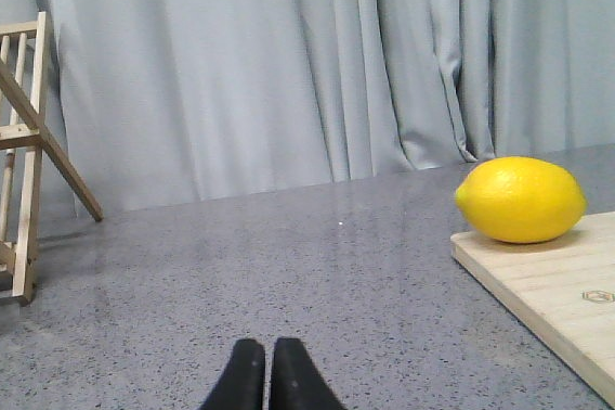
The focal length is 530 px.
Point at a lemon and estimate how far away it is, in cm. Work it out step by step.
Location: (514, 197)
Opposite edges: (520, 156), (520, 242)
Apparent size = 242 − 156 = 86 px
Actual size ≈ 6.3 cm
Depth = focal length × actual size ÷ apparent size = 530 × 6.3 ÷ 86 = 38.8 cm
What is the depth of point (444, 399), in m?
0.275
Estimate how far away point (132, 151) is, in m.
0.751
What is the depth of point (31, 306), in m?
0.479
